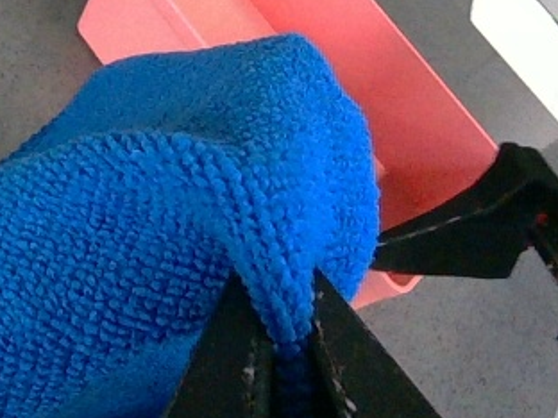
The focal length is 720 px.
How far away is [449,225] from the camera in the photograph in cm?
28.2

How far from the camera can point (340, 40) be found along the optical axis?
66.2cm

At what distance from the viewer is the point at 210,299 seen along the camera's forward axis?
0.097 m

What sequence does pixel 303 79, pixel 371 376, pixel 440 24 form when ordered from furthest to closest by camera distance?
pixel 440 24 > pixel 303 79 > pixel 371 376

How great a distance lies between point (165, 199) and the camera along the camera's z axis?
9.4cm

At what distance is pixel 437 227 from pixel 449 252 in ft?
0.044

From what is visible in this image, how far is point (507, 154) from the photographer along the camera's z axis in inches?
11.58

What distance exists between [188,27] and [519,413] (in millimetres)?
419

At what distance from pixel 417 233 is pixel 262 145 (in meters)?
0.194

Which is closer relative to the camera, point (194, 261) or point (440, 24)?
point (194, 261)

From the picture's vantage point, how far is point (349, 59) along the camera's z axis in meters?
0.664

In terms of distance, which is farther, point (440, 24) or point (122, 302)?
point (440, 24)

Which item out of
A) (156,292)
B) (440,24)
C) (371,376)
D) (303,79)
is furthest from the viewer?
(440,24)

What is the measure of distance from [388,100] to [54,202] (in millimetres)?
580

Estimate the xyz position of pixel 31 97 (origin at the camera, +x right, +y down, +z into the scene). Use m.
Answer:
(-0.177, -0.079, 0.490)

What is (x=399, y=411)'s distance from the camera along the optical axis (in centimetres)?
7.4

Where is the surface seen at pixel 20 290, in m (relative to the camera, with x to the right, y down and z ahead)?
(-0.037, 0.012, 0.100)

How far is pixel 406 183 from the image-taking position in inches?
26.59

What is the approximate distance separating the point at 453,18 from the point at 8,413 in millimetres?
1006

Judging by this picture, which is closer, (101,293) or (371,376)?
(371,376)

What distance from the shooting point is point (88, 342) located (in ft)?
0.330

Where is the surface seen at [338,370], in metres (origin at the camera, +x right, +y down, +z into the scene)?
(0.006, 0.017, 0.079)

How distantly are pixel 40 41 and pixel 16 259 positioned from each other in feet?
1.526
